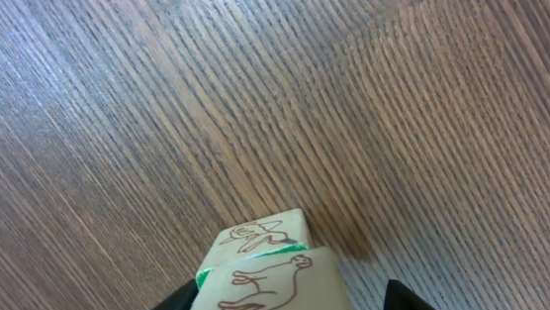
Q1. Where does the whitish wooden cube at <269, 296> sit laterally compared with the fingertips? Answer in a sentence.
A1. Laterally, the whitish wooden cube at <269, 296> lies away from the gripper tips by 0.5 cm left.

Q2. camera to the whitish wooden cube at <269, 296> distance pls
Answer in a sentence.
A2. From where the picture was taken, the whitish wooden cube at <269, 296> is about 7.0 cm away.

